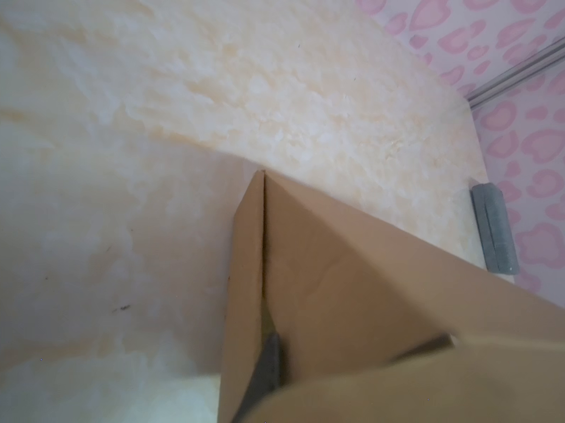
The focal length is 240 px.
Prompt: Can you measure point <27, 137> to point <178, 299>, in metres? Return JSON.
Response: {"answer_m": 0.131}

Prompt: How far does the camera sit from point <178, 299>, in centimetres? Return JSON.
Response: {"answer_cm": 16.7}

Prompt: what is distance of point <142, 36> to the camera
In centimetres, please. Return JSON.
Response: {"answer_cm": 20.0}

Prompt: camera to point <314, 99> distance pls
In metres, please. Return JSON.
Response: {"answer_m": 0.294}

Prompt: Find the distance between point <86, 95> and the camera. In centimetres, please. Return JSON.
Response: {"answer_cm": 16.9}

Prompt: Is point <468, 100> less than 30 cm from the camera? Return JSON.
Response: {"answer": false}

